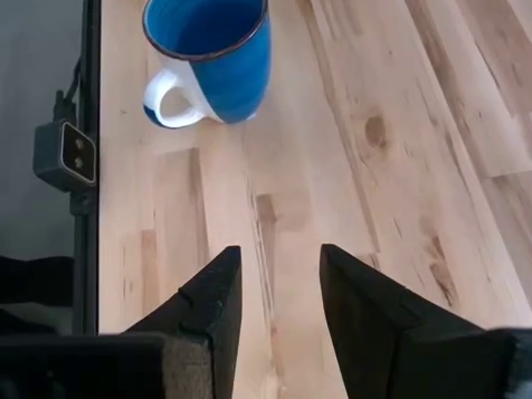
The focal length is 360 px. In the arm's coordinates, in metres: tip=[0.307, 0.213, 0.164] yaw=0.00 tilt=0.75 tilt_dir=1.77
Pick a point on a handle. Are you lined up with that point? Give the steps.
Handle: pixel (167, 81)
Spot straight below the gripper: (306, 309)
Error right in the image ≈ -0.086 m
Error up in the image ≈ 0.149 m
Image right, in the arm's axes = (cos(yaw), sin(yaw)) = (cos(0.00), sin(0.00)) = (1.000, 0.000)
Image up, in the arm's axes = (-sin(yaw), cos(yaw)) = (0.000, 1.000)
Move = error right · image right + error up · image up = -0.086 · (1.000, 0.000) + 0.149 · (0.000, 1.000) = (-0.086, 0.149) m
New position = tip + move = (0.307, 0.213) + (-0.086, 0.149) = (0.221, 0.362) m
Length of the move = √((-0.086)² + 0.149²) = 0.172 m
Lined up (within 0.02 m)? 0.172 ≥ 0.02, so no
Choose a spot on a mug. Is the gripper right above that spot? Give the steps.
Mug: pixel (206, 31)
Spot straight below the gripper: (306, 309)
Error right in the image ≈ -0.068 m
Error up in the image ≈ 0.217 m
Image right, in the arm's axes = (cos(yaw), sin(yaw)) = (cos(0.00), sin(0.00)) = (1.000, 0.000)
Image up, in the arm's axes = (-sin(yaw), cos(yaw)) = (0.000, 1.000)
Move = error right · image right + error up · image up = -0.068 · (1.000, 0.000) + 0.217 · (0.000, 1.000) = (-0.068, 0.217) m
New position = tip + move = (0.307, 0.213) + (-0.068, 0.217) = (0.239, 0.430) m
Length of the move = √((-0.068)² + 0.217²) = 0.227 m
Lined up (within 0.02 m)? 0.227 ≥ 0.02, so no
